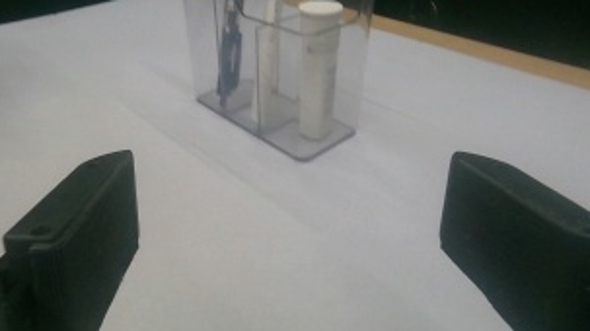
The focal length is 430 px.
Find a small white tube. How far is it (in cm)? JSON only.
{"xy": [322, 10], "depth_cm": 25.1}
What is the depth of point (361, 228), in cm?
22.7
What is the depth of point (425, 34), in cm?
52.7
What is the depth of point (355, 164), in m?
0.276
